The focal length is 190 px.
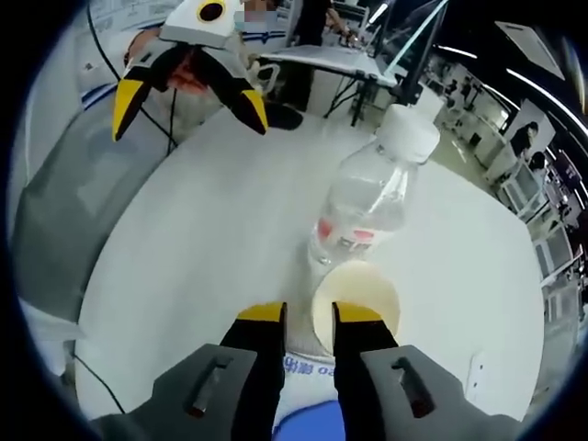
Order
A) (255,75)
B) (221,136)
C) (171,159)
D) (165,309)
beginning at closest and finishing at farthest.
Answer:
(165,309)
(171,159)
(221,136)
(255,75)

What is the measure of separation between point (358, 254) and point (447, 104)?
4.922 m

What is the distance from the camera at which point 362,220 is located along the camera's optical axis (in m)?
0.115

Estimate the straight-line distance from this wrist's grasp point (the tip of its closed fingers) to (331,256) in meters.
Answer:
0.039

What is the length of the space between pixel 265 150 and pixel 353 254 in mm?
241

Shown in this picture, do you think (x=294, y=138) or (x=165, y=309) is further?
(x=294, y=138)

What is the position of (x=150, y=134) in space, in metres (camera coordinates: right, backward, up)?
(-0.263, -0.231, 0.137)

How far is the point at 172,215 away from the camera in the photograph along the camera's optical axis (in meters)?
0.214

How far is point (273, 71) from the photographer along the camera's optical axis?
3.534 feet

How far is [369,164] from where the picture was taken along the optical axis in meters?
0.101

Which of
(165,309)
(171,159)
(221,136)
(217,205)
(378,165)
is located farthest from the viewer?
(221,136)

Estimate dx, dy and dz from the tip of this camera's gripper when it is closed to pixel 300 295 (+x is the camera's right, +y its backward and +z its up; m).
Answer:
(-0.015, -0.063, -0.029)

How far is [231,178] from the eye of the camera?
0.265 m

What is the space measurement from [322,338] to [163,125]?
1.279 ft

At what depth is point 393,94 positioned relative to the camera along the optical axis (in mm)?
297

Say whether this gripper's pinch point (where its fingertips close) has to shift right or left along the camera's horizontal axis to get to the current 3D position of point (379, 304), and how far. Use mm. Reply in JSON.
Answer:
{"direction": "right", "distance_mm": 41}

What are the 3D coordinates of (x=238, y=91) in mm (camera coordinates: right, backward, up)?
(-62, -148, 116)

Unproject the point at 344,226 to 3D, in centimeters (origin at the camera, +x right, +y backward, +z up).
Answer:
(2.6, -12.6, -0.8)

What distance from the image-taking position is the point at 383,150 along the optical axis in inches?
3.66

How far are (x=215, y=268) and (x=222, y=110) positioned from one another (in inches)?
14.61

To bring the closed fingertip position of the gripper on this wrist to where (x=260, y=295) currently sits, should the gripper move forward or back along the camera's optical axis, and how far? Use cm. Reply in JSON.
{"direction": "forward", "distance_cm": 5.6}

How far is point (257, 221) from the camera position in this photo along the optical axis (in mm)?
232

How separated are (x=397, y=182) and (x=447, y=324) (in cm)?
24.3

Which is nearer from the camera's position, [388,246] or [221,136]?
[388,246]

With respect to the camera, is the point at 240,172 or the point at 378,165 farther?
the point at 240,172

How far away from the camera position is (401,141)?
0.264 feet

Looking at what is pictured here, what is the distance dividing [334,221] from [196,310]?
0.164 m
